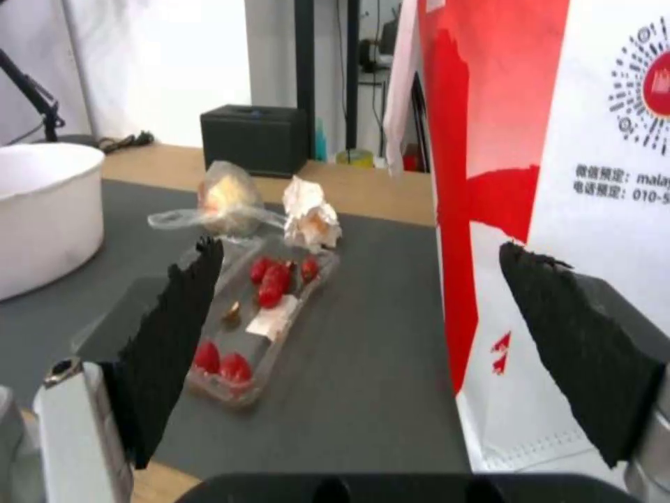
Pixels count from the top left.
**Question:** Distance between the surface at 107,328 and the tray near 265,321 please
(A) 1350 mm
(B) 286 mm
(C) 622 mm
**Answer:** B

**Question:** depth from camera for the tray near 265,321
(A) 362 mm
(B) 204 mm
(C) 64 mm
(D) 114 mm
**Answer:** A

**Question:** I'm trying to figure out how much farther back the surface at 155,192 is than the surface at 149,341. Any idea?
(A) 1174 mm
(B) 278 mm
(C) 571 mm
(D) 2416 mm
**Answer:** C

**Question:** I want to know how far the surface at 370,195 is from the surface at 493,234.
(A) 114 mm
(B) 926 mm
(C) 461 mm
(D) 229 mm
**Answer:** C

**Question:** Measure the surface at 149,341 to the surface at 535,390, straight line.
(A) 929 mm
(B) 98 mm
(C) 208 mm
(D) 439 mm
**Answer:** C

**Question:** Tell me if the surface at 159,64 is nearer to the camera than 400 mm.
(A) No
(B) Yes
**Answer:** A

